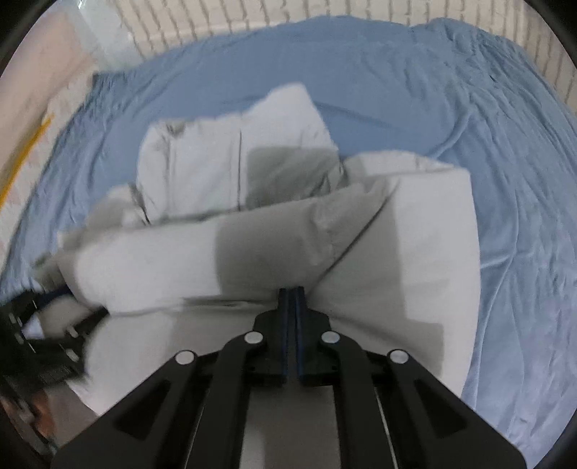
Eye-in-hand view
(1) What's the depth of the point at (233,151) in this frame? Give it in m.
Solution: Approximately 0.166m.
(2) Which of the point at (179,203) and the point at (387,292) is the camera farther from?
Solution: The point at (179,203).
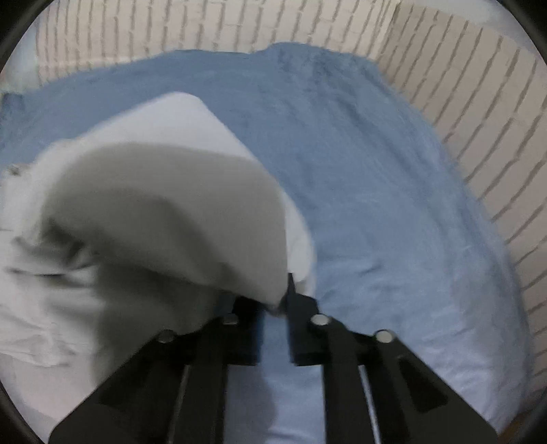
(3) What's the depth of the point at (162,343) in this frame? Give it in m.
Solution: Approximately 0.063m.
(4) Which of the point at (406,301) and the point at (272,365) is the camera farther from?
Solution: The point at (406,301).
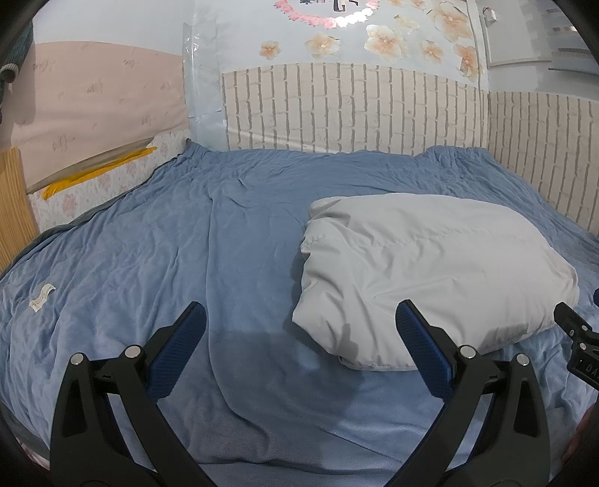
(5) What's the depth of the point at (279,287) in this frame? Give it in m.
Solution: Approximately 0.249m.
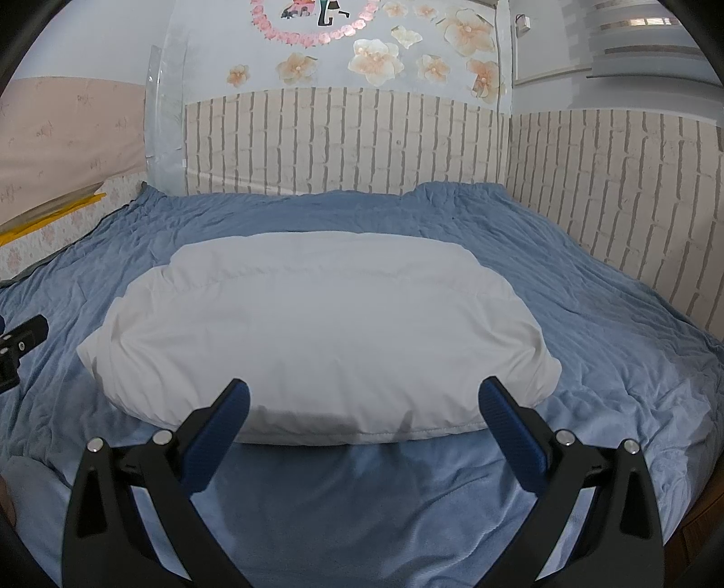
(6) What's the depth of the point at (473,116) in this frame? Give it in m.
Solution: Approximately 0.679m.
